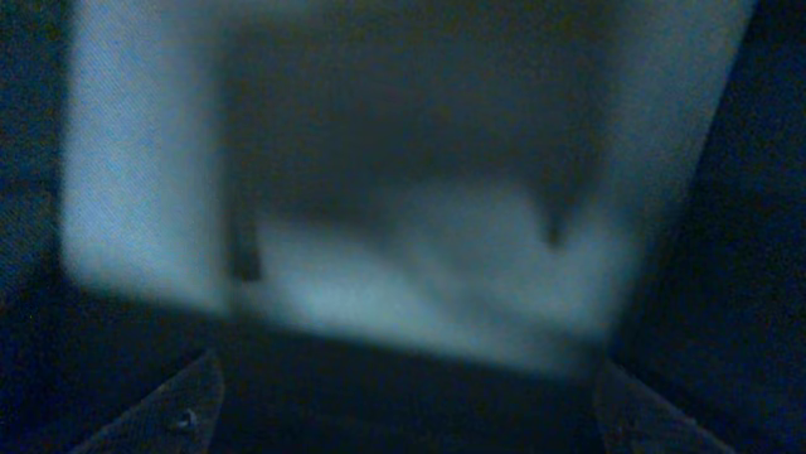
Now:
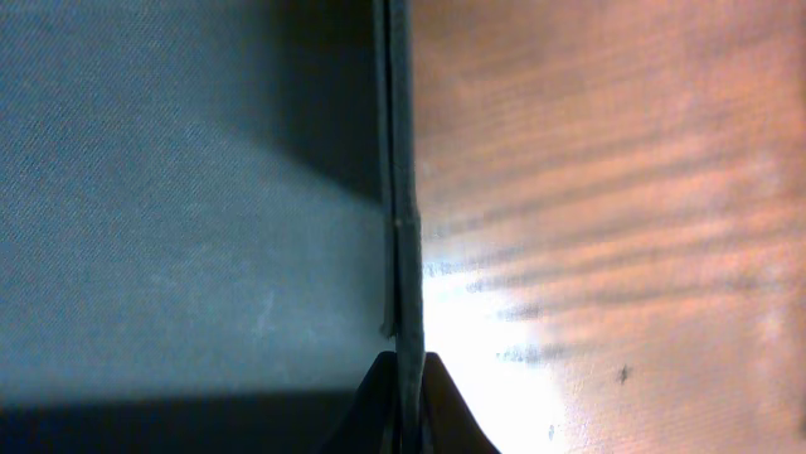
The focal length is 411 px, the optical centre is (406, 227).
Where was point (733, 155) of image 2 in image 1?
out of view
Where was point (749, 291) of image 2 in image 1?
out of view
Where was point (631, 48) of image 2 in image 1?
out of view
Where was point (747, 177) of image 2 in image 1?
out of view
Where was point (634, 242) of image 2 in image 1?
out of view
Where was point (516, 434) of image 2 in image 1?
out of view
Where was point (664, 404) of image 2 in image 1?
out of view
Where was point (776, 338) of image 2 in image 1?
out of view
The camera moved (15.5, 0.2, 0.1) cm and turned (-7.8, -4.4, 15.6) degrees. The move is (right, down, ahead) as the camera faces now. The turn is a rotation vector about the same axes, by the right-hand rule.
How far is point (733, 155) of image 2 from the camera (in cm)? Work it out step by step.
Same point in image 1: out of view, so can't triangulate
Estimated depth ≈ 13.2 cm
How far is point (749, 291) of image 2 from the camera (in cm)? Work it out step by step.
Same point in image 1: out of view, so can't triangulate
Estimated depth ≈ 15.0 cm
